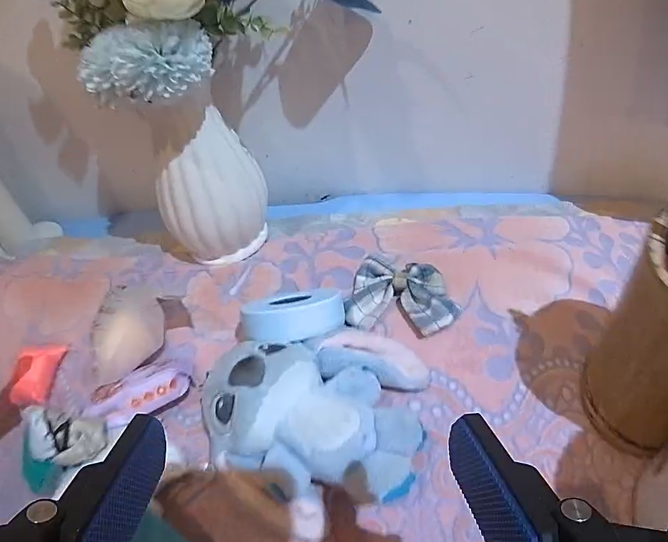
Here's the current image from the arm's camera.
I'd like to know the distance between the blue plush toy at (307,405) and the spot at pixel (393,140). I need it in meters. Format: JSON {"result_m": 0.263}
The spot at pixel (640,116) to the spot at pixel (74,100), how far? I need it in meters. Format: JSON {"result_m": 0.558}
Based on this photo, what's the distance between the spot at pixel (84,269) and the spot at pixel (87,531)? I need it in meters. Format: JSON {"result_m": 0.392}
